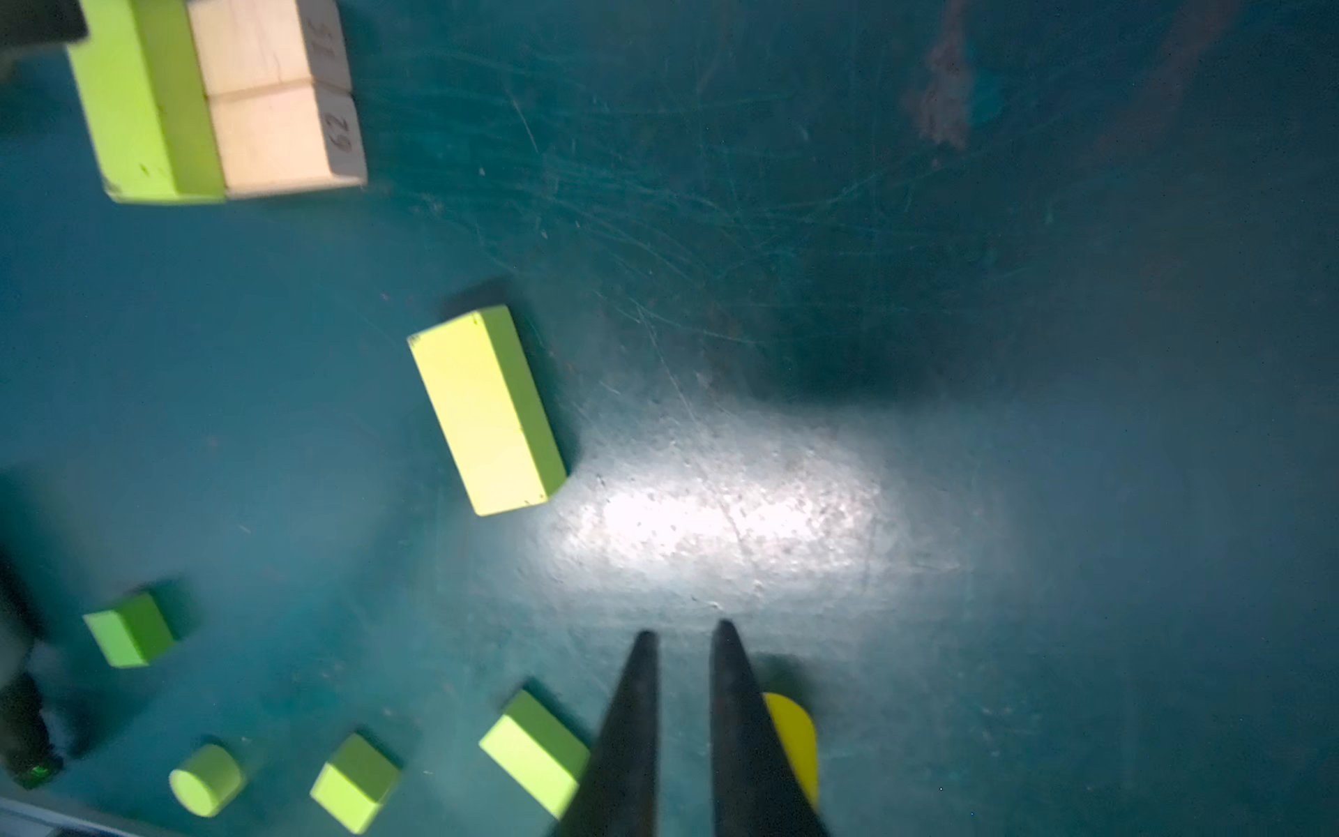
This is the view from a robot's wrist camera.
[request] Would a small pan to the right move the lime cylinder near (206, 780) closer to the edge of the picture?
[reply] Yes
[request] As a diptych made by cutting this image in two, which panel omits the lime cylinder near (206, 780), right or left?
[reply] Right
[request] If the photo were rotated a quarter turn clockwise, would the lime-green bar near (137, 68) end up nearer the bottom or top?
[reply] Top
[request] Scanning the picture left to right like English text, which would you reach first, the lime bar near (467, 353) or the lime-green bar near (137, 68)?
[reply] The lime-green bar
